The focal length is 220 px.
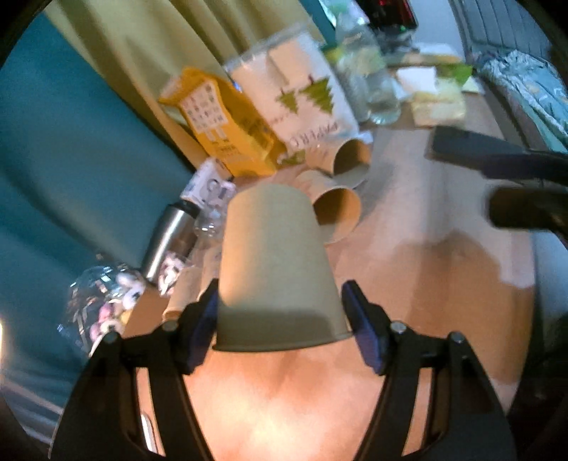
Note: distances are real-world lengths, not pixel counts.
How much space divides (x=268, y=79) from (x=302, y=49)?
71 mm

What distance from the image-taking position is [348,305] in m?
0.096

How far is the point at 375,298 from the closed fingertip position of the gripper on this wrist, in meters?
0.122

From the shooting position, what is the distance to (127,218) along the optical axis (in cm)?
33.8

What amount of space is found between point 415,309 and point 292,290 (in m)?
0.162

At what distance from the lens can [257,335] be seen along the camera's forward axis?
0.073 metres

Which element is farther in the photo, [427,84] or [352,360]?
[427,84]

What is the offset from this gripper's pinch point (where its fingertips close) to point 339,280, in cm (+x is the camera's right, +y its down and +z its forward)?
(6.3, 2.0, 10.4)

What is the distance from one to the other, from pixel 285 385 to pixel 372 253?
17.5 cm

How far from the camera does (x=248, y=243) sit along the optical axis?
9.4 centimetres

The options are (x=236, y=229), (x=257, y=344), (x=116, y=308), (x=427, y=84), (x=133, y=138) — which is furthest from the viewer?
(x=133, y=138)

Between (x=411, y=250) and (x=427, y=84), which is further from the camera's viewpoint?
(x=427, y=84)

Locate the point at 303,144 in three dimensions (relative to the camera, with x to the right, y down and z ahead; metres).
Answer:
(0.035, -0.150, 0.354)

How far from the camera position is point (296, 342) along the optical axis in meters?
0.073

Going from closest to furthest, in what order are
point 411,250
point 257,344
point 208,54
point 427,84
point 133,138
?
point 257,344
point 411,250
point 427,84
point 133,138
point 208,54

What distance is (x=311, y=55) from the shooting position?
24.0 cm

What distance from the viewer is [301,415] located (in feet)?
0.523

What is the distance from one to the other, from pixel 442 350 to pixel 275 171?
404mm

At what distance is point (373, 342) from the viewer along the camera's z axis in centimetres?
7.0

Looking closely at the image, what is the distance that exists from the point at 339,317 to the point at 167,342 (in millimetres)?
70

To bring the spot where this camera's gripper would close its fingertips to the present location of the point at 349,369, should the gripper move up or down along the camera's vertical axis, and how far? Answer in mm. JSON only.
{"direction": "down", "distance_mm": 97}

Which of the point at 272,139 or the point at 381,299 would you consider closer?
the point at 381,299

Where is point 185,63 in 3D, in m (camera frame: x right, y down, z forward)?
(-0.227, -0.390, 0.356)

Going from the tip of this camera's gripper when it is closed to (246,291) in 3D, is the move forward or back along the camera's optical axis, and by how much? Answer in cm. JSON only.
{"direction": "back", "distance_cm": 4.9}

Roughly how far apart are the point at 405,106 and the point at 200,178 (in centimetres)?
44.8

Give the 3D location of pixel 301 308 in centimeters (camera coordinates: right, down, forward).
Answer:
(0.7, 2.9, 7.9)

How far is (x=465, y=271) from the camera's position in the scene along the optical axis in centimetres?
16.0
